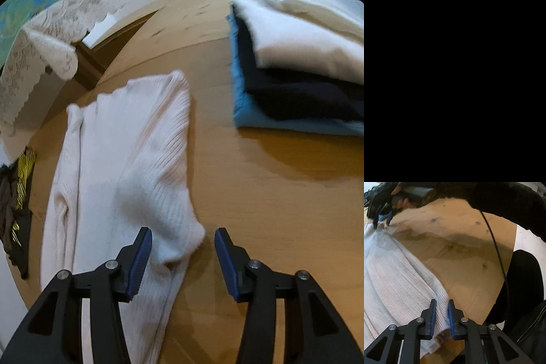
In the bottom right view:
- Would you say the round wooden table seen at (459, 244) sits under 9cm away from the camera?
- no
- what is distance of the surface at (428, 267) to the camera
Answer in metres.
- approx. 0.155m
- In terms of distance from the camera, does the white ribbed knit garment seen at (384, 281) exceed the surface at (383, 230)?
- no
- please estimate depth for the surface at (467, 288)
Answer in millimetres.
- approx. 142mm
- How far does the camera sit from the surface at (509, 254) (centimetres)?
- approx. 18.5cm
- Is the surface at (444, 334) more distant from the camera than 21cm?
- no
